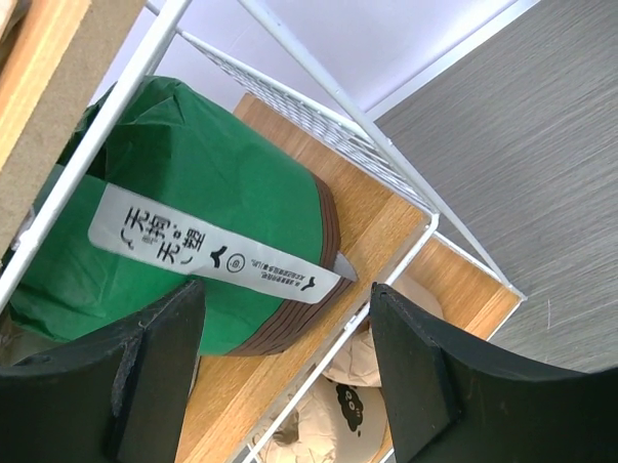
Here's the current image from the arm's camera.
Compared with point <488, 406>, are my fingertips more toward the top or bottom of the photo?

Top.

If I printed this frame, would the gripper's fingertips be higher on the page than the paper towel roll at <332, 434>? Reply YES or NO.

YES.

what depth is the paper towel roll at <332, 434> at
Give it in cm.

33.1

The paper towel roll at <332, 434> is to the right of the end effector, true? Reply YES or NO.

YES.

